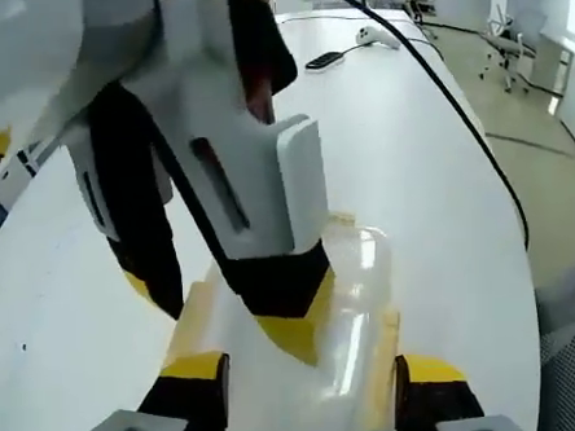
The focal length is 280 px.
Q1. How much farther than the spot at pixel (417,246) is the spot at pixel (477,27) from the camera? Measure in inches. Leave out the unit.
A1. 116.3

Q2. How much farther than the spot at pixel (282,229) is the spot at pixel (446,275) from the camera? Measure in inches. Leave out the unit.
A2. 5.2

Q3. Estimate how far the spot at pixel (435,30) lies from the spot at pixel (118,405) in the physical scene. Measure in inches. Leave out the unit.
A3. 226.2

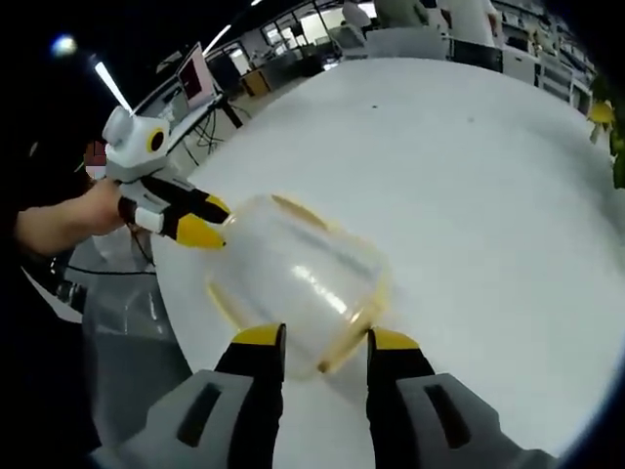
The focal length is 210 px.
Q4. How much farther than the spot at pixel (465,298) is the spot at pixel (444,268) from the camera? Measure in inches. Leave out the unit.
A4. 0.9

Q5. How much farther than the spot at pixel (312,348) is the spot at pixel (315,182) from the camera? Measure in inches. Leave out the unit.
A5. 4.9

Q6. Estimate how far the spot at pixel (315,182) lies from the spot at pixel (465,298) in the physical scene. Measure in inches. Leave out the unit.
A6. 10.0

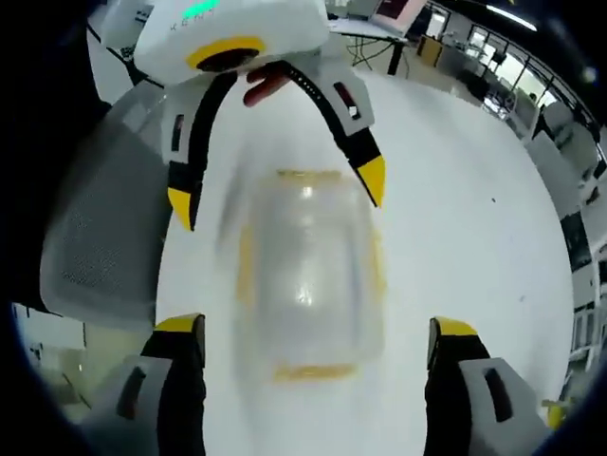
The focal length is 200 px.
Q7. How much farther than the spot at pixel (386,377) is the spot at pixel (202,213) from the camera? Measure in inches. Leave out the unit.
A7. 2.9

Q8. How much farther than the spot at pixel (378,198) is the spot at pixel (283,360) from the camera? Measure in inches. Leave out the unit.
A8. 1.7

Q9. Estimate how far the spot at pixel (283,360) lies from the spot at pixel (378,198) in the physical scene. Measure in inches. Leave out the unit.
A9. 7.4

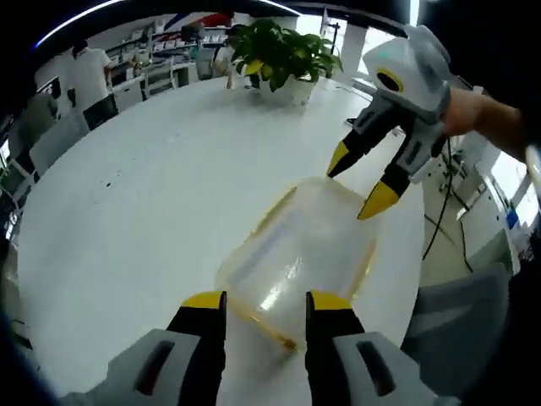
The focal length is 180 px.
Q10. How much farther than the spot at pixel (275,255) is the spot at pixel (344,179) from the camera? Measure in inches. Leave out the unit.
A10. 4.3

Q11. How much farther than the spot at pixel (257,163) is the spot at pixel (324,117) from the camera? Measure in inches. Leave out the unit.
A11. 8.0

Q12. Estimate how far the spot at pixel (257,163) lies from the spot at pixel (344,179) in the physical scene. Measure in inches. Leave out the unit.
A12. 6.9

